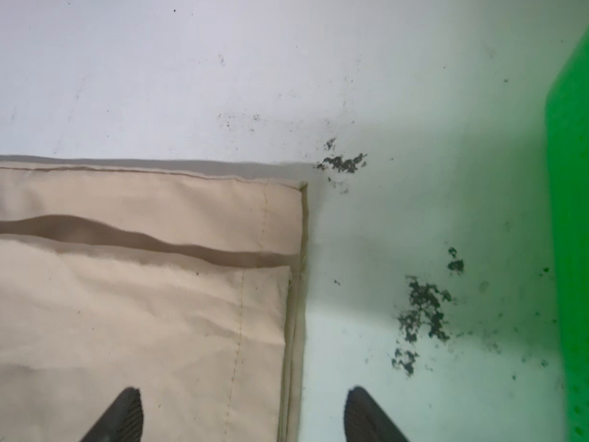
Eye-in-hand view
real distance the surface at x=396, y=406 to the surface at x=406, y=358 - 2.2 cm
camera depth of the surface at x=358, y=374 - 17.7 cm
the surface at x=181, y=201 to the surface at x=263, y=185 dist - 5.5 cm
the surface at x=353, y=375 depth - 17.7 cm
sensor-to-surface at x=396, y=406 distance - 17.3 cm
